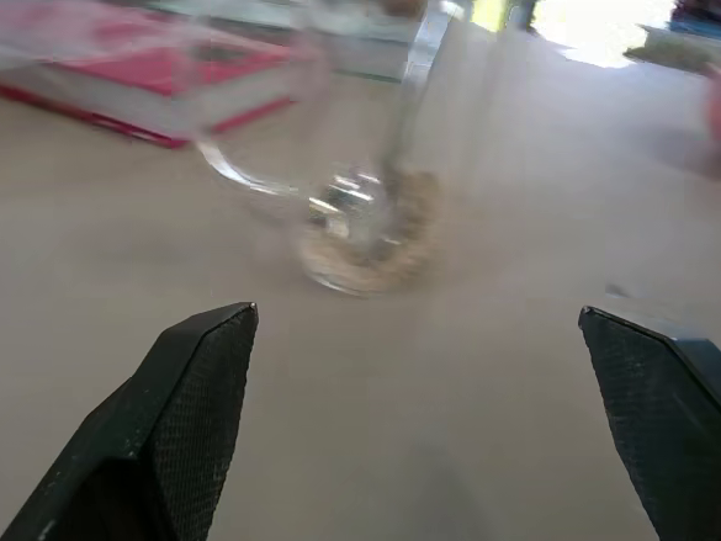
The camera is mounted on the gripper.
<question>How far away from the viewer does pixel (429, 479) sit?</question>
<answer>It's 11.1 cm away.</answer>
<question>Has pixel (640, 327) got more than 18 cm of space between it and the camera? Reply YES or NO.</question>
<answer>NO</answer>
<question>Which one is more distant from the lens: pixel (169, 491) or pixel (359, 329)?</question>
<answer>Probably pixel (359, 329).</answer>
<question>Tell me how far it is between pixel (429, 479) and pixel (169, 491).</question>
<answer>Straight line: 6.7 cm.</answer>
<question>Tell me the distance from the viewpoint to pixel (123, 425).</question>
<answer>Roughly 6.0 cm.</answer>
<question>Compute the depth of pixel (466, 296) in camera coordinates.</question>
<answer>17.4 cm or so.</answer>
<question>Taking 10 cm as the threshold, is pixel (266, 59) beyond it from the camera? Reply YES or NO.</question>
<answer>YES</answer>
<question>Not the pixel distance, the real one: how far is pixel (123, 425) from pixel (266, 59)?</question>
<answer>Best guess: 29.7 cm.</answer>
